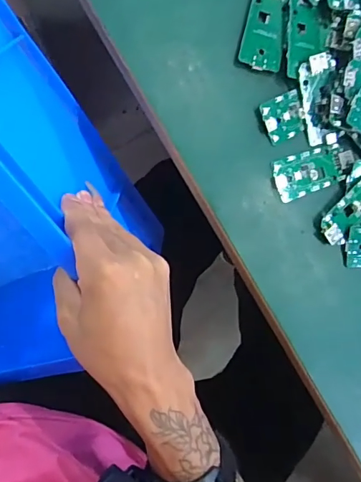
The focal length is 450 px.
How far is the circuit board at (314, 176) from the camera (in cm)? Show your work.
Edge pixels: (273, 184), (354, 153)
Actual size ≈ 6.5 cm
Apparent size = √((354 − 273)² + (184 − 153)²) = 87 px
Distance = focal length × actual size / apparent size = 450 × 6.5 / 87 = 33.6 cm
